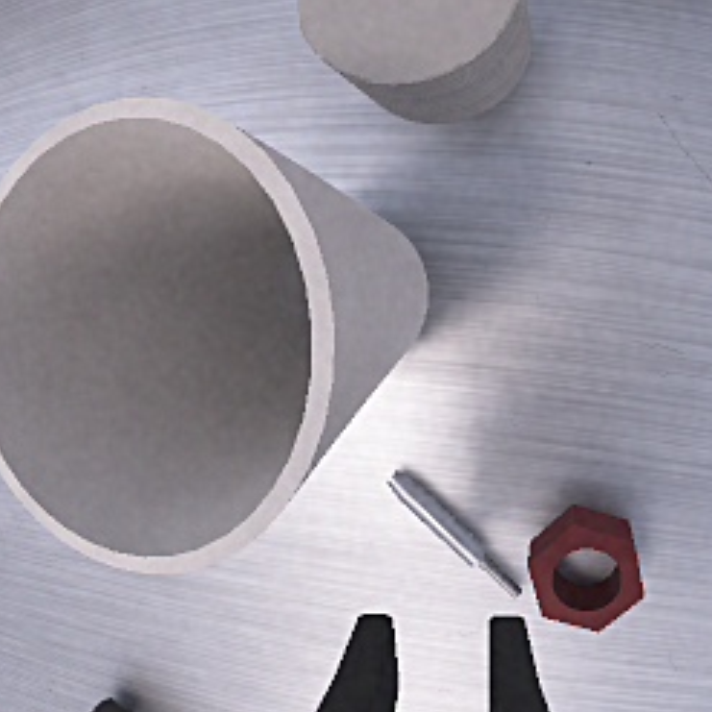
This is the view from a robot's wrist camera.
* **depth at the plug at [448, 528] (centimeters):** 19
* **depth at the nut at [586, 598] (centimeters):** 18
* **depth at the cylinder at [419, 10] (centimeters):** 13
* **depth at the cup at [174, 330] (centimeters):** 16
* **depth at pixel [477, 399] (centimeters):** 19
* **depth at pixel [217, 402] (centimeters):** 16
